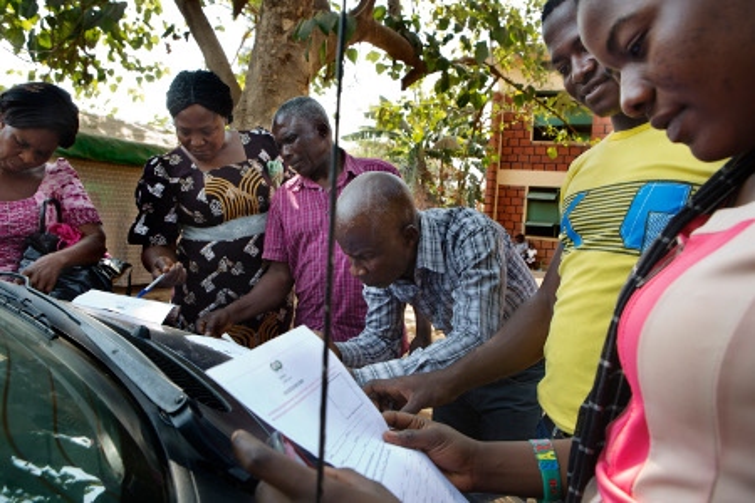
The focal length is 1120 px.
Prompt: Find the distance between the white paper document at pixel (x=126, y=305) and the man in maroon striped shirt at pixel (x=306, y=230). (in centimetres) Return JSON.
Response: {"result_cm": 80.5}

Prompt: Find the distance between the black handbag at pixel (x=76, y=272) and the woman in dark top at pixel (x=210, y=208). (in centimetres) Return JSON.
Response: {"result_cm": 49.3}

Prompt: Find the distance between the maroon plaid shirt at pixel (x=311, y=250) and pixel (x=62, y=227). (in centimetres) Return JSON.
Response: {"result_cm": 81.2}

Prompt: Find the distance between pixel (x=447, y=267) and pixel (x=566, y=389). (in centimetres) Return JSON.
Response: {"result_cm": 53.7}

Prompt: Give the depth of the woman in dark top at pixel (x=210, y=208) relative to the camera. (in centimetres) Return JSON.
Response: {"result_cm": 379.4}

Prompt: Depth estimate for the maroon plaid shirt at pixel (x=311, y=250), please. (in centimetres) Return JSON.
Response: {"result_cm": 371.1}

